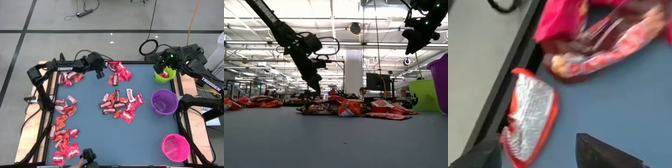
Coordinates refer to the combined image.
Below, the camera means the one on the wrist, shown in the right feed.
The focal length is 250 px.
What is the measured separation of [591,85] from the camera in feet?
0.596

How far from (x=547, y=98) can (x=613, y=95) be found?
4.5 centimetres

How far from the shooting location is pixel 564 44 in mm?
165

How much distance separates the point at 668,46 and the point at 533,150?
0.366 feet

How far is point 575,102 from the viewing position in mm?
181

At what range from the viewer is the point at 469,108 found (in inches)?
46.80

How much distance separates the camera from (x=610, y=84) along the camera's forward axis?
179 millimetres

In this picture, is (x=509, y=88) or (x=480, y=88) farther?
(x=480, y=88)

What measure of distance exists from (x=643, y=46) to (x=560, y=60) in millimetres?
58

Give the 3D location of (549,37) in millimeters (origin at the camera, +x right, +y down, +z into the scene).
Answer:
(-7, -27, 150)

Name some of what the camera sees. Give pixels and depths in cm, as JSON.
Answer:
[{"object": "candy", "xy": [528, 117], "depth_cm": 16.1}]

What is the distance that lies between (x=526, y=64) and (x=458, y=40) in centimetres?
131.4

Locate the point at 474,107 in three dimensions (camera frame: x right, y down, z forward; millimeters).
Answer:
(-422, 115, 1183)

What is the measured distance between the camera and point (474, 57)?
4.210 feet

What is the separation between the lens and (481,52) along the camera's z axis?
1281 mm

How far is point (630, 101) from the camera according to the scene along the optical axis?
6.76 inches

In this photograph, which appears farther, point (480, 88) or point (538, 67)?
point (480, 88)

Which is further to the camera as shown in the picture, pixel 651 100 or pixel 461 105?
pixel 461 105
